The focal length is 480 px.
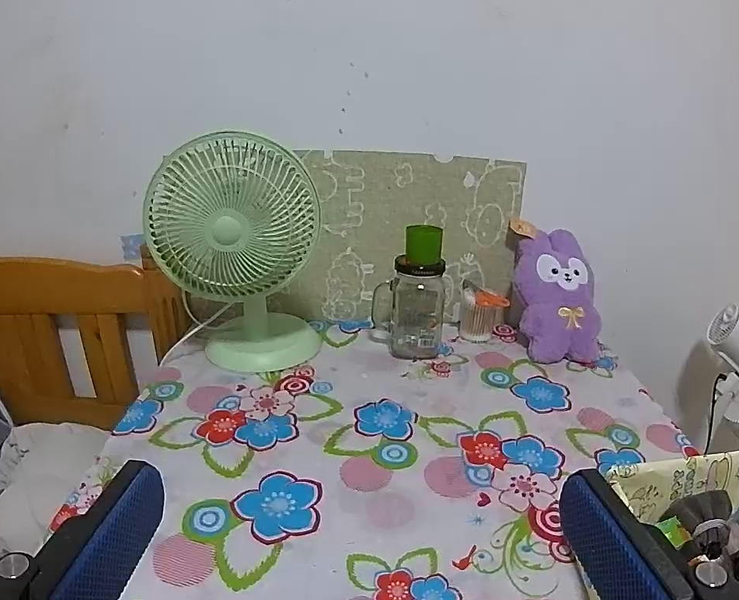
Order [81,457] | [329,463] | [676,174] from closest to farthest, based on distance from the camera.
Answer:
[329,463]
[81,457]
[676,174]

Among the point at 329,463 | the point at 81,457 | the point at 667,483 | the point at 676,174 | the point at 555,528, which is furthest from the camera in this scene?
the point at 676,174

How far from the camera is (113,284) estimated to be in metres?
0.753

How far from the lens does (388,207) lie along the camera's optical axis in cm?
76.7

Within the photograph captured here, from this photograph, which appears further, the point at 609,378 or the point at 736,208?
the point at 736,208

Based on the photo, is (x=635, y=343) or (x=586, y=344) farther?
(x=635, y=343)

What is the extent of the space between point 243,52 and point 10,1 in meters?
0.518

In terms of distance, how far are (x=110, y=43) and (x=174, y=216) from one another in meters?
0.413

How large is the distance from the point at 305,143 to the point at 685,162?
0.696 metres

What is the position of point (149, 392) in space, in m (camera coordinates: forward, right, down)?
(0.584, -0.294, 0.121)

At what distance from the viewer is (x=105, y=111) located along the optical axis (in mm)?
683

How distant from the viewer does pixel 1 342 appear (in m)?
0.785

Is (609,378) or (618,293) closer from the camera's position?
(609,378)

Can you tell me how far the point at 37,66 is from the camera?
0.638m

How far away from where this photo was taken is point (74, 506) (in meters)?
0.374

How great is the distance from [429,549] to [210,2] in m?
0.802

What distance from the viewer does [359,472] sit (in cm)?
46.3

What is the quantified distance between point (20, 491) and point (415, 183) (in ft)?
2.450

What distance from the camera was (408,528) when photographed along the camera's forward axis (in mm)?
392

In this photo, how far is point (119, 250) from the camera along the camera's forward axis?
2.520 feet

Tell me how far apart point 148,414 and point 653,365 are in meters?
0.938

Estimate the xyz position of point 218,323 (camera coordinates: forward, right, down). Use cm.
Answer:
(81.1, -26.4, 4.0)

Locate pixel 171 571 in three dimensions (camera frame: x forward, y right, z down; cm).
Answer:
(32.5, -16.4, 22.3)
